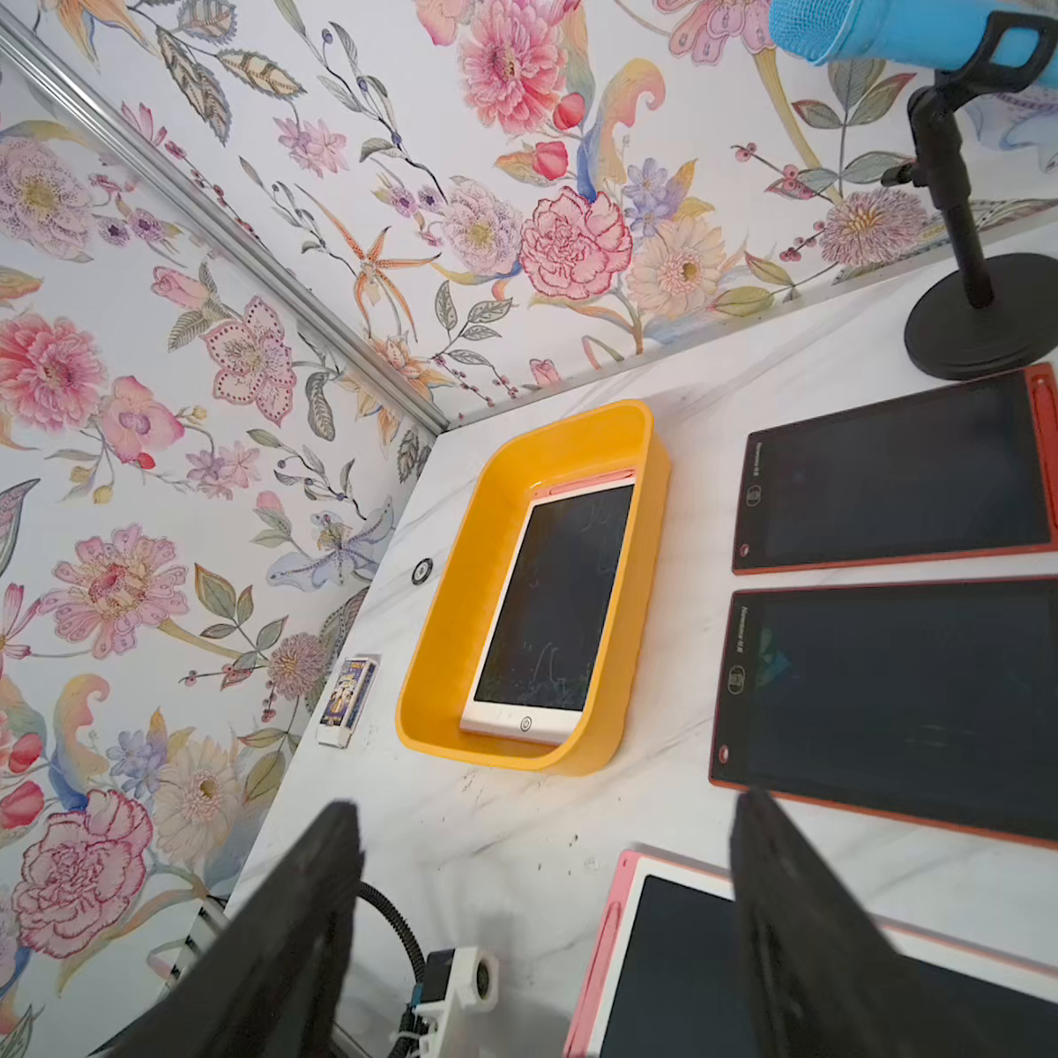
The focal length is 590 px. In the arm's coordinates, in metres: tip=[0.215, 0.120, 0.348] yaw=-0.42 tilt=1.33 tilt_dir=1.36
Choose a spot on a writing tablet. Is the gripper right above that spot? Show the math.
Writing tablet: pixel (666, 982)
Spot straight below the gripper: (988, 1053)
Offset right in the image: about -0.160 m
Offset up in the image: about 0.038 m
Image right, in the arm's axes = (cos(yaw), sin(yaw)) = (cos(-0.42), sin(-0.42)) = (0.913, -0.408)
Image up, in the arm's axes = (-sin(yaw), cos(yaw)) = (0.408, 0.913)
Move = offset right * image right + offset up * image up = -0.160 * (0.913, -0.408) + 0.038 * (0.408, 0.913) = (-0.131, 0.100) m
New position = tip + move = (0.215, 0.120) + (-0.131, 0.100) = (0.084, 0.220) m
Length of the move = sqrt((-0.131)^2 + 0.100^2) = 0.165 m
Lined up (within 0.02 m)? 0.165 >= 0.02, so no
